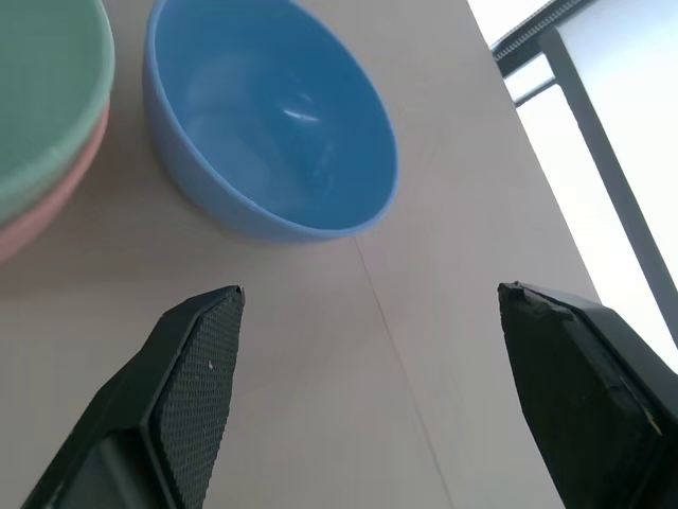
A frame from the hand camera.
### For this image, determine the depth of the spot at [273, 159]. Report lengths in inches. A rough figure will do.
11

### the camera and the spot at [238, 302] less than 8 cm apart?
No

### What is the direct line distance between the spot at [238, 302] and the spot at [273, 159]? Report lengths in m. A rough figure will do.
0.19

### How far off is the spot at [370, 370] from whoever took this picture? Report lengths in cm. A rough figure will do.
27

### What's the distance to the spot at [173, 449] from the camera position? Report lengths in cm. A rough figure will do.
6

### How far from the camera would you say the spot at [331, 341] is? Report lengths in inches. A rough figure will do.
10

